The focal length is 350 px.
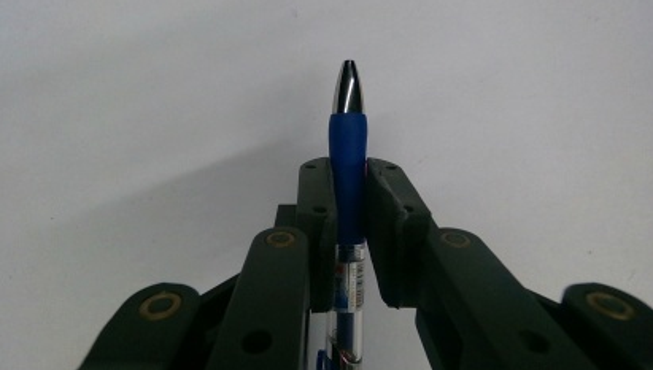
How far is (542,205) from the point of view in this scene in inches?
6.03

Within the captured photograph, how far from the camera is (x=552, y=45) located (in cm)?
15.6

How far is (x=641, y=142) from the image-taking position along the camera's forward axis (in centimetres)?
16.3

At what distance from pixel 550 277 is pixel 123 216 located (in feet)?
0.582

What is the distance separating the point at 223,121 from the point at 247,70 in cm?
2.2

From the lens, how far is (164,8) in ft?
0.421

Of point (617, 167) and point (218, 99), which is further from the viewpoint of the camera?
point (617, 167)

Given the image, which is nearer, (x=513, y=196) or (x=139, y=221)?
(x=139, y=221)

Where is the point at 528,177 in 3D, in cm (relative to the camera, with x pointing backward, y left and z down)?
(-15.3, -8.9, -0.4)

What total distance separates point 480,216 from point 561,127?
0.058m

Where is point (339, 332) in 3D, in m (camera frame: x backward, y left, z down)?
(-0.100, -0.004, 0.043)

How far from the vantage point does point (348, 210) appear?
10.0 cm

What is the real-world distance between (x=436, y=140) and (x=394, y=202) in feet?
0.243

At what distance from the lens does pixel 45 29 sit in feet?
0.398

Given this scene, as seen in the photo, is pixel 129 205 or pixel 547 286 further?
pixel 547 286

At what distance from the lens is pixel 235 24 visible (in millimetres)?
132

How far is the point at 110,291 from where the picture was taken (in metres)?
0.121

